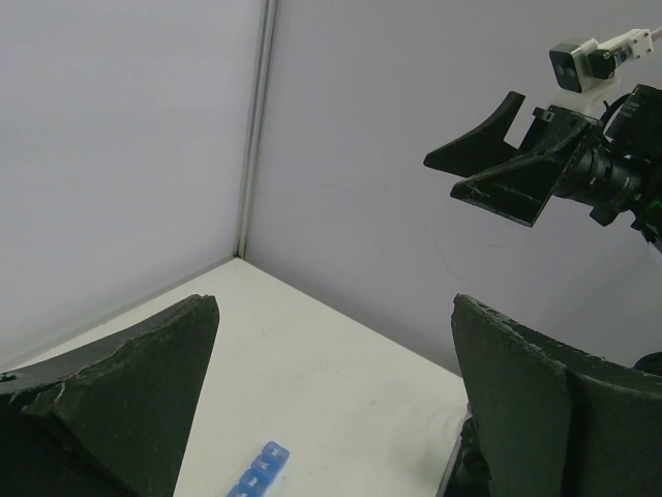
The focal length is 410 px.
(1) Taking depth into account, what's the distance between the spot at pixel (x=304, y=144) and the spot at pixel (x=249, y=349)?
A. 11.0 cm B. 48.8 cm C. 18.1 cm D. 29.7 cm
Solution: B
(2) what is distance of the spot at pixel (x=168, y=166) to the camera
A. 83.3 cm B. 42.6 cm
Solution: A
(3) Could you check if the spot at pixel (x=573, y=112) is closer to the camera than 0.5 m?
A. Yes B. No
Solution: A
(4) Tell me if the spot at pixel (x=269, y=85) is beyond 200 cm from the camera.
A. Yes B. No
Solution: B
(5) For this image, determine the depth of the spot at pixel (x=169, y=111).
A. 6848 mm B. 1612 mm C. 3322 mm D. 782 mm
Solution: D
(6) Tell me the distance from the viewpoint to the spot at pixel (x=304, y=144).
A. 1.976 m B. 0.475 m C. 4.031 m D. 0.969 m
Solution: D
